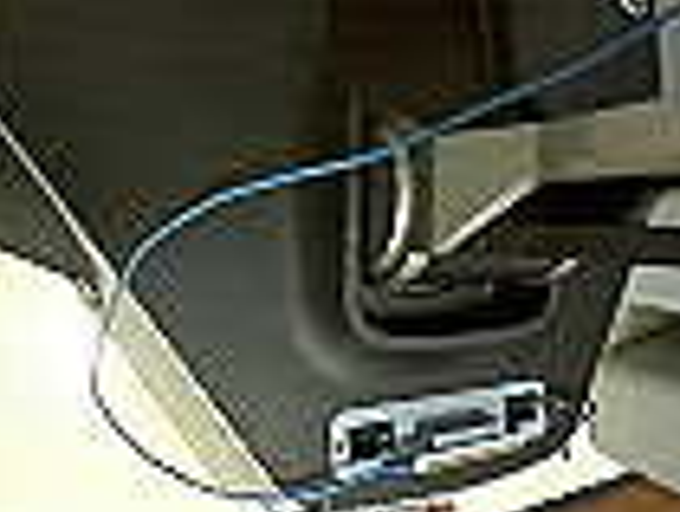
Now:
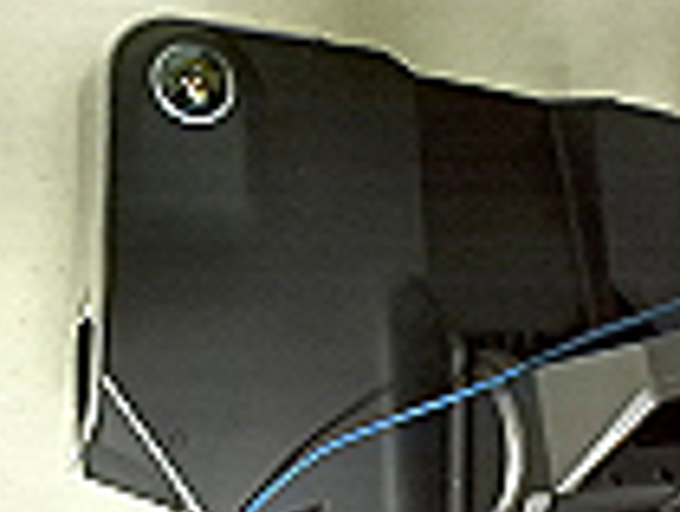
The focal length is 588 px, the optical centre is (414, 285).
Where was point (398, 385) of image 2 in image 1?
[295, 145]
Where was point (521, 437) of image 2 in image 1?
[412, 181]
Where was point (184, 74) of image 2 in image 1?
out of view
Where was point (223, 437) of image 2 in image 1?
[114, 176]
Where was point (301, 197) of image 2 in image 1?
out of view
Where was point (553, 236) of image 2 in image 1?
[463, 37]
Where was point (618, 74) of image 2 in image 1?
out of view
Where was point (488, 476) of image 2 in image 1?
[382, 221]
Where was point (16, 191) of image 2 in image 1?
out of view
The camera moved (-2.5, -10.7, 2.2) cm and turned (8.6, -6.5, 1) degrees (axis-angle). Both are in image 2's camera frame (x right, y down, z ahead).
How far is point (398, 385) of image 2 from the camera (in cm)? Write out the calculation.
Match in image 1: (295, 145)
Lens distortion: small
Without the rotation = (295, 145) rotated by (-8.6, 6.5, -1) degrees = (364, 239)
Disparity in y = 239 - 385 = -146 px
Pixels from centre = 239 - 285 = -46 px
Depth = (focal length · move down - pixels from centre · move ahead) / disparity = (588 · (-10.7) - (-46) · 2.2) / (-146) = (-6291.6 - (-101.2)) / (-146) = -6190.4 / (-146) = 42.4 cm
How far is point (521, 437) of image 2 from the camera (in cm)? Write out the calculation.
Match in image 1: (412, 181)
Lens distortion: small
Without the rotation = (412, 181) rotated by (-8.6, 6.5, -1) degrees = (478, 270)
Disparity in y = 270 - 437 = -167 px
Pixels from centre = 270 - 285 = -15 px
Depth = (focal length · move down - pixels from centre · move ahead) / disparity = (588 · (-10.7) - (-15) · 2.2) / (-167) = (-6291.6 - (-33)) / (-167) = -6258.6 / (-167) = 37.5 cm
